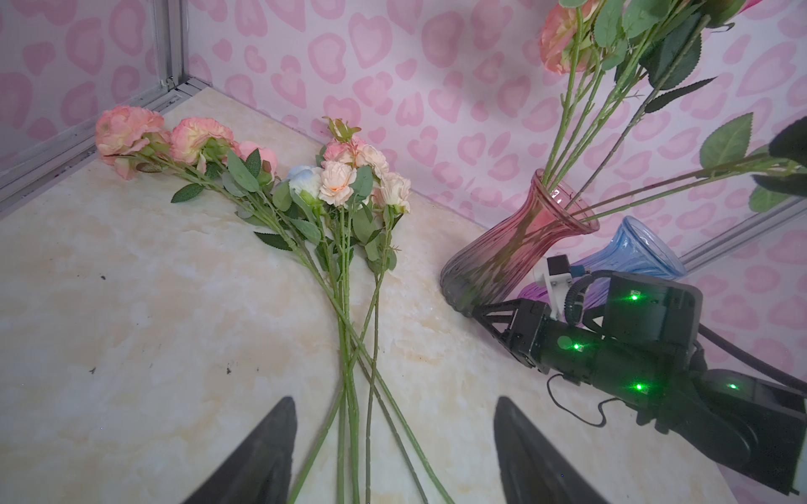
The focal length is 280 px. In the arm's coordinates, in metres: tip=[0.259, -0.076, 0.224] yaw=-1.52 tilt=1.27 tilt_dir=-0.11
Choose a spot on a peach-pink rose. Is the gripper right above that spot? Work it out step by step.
Peach-pink rose: pixel (559, 30)
Spot straight below the gripper: (268, 492)
Gap right in the image ≈ 0.139 m
Gap up in the image ≈ 0.330 m
Image right, in the arm's axes = (cos(yaw), sin(yaw)) = (cos(-1.52), sin(-1.52)) = (0.051, -0.999)
Image up, in the arm's axes = (-sin(yaw), cos(yaw)) = (0.999, 0.051)
Move = gap right * image right + gap up * image up = 0.139 * (0.051, -0.999) + 0.330 * (0.999, 0.051) = (0.337, -0.122) m
New position = tip + move = (0.259, -0.076) + (0.337, -0.122) = (0.596, -0.198) m
Distance to move = sqrt(0.337^2 + (-0.122)^2) = 0.358 m
Lined up (within 0.02 m)? 0.358 >= 0.02, so no
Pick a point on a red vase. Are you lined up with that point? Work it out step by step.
Red vase: pixel (486, 270)
Spot straight below the gripper: (268, 492)
Gap right in the image ≈ 0.218 m
Gap up in the image ≈ 0.233 m
Image right, in the arm's axes = (cos(yaw), sin(yaw)) = (cos(-1.52), sin(-1.52)) = (0.051, -0.999)
Image up, in the arm's axes = (-sin(yaw), cos(yaw)) = (0.999, 0.051)
Move = gap right * image right + gap up * image up = 0.218 * (0.051, -0.999) + 0.233 * (0.999, 0.051) = (0.244, -0.206) m
New position = tip + move = (0.259, -0.076) + (0.244, -0.206) = (0.503, -0.282) m
Distance to move = sqrt(0.244^2 + (-0.206)^2) = 0.319 m
Lined up (within 0.02 m)? 0.319 >= 0.02, so no
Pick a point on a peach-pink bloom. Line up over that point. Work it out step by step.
Peach-pink bloom: pixel (194, 130)
Spot straight below the gripper: (268, 492)
Gap right in the image ≈ -0.189 m
Gap up in the image ≈ 0.316 m
Image right, in the arm's axes = (cos(yaw), sin(yaw)) = (cos(-1.52), sin(-1.52)) = (0.051, -0.999)
Image up, in the arm's axes = (-sin(yaw), cos(yaw)) = (0.999, 0.051)
Move = gap right * image right + gap up * image up = -0.189 * (0.051, -0.999) + 0.316 * (0.999, 0.051) = (0.306, 0.205) m
New position = tip + move = (0.259, -0.076) + (0.306, 0.205) = (0.565, 0.129) m
Distance to move = sqrt(0.306^2 + 0.205^2) = 0.368 m
Lined up to begin with (within 0.02 m)? 0.368 >= 0.02, so no
